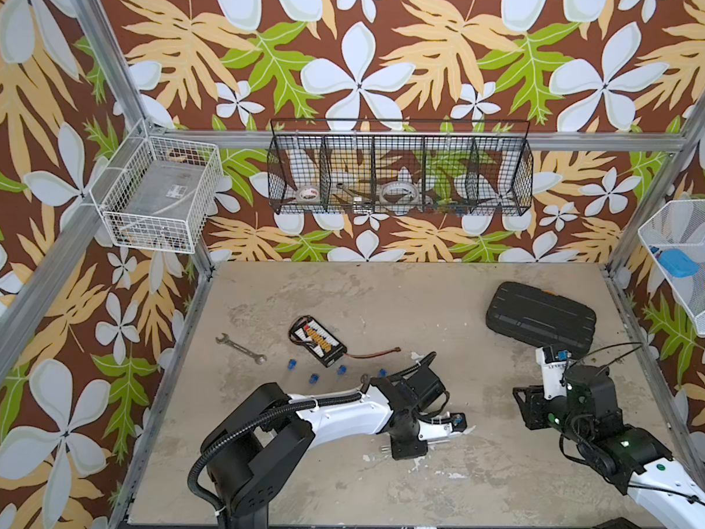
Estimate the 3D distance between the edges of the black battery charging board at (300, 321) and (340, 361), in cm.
14.6
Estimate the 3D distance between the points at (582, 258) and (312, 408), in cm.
103.5
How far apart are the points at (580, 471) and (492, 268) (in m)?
0.584
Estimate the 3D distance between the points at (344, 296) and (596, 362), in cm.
65.9
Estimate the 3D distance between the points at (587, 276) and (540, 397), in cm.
63.4
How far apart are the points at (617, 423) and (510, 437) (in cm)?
32.4
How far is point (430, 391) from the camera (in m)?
0.740
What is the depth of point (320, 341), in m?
1.042
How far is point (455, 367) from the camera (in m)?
1.024
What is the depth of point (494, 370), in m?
1.012
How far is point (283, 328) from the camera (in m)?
1.094
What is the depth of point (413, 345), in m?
1.046
